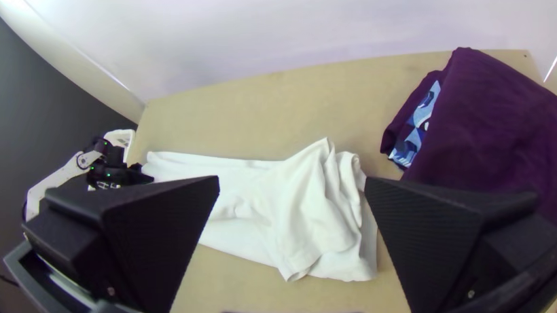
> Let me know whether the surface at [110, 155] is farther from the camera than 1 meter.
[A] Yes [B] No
[B] No
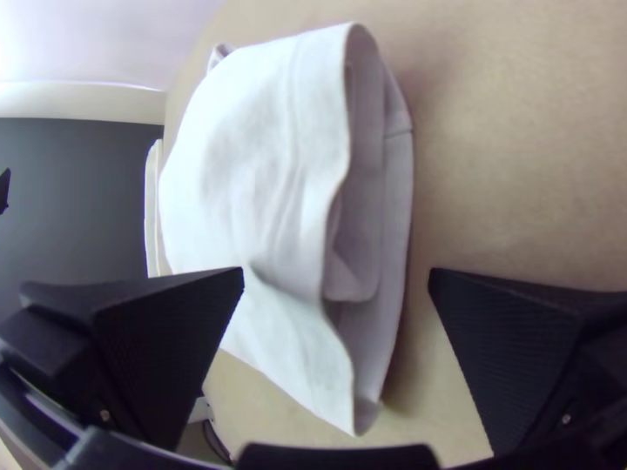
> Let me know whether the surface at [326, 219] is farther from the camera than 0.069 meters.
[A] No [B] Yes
[B] Yes
